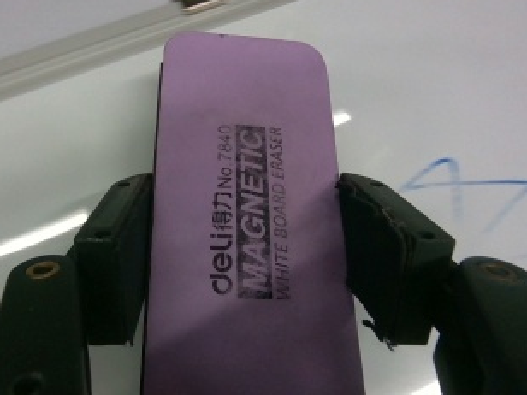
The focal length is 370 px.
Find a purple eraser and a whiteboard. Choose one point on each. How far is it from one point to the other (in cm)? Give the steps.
Purple eraser: pixel (252, 336), depth ~ 7.7 cm
Whiteboard: pixel (449, 58), depth ~ 15.2 cm
Gap in the image plane ~ 12.4 cm
Depth gap = 15.2 - 7.7 = 7.5 cm
Distance = sqrt(gap in the image plane**2 + depth gap**2) = sqrt(12.4**2 + 7.5**2) = 14.5 cm
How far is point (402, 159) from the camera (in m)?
0.136
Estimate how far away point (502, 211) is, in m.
0.131
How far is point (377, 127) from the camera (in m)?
0.140
